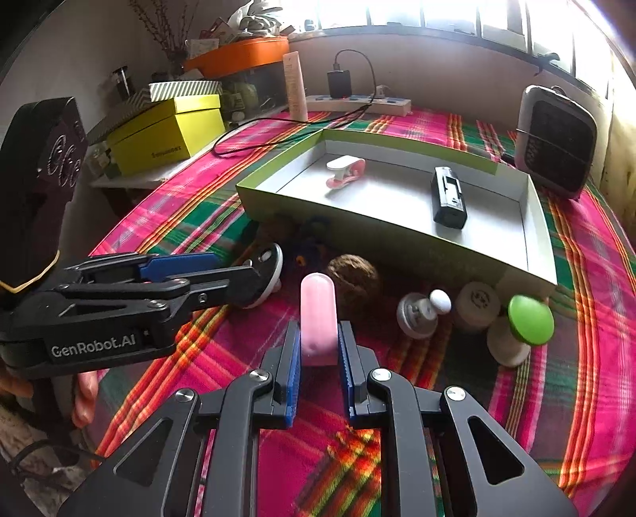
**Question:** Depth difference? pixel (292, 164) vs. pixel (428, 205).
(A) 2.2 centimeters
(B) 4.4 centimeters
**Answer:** (B) 4.4 centimeters

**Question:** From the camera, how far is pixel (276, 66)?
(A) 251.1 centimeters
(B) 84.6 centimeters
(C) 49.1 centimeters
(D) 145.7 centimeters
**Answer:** (C) 49.1 centimeters

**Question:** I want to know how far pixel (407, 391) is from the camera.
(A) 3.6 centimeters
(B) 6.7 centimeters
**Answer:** (B) 6.7 centimeters

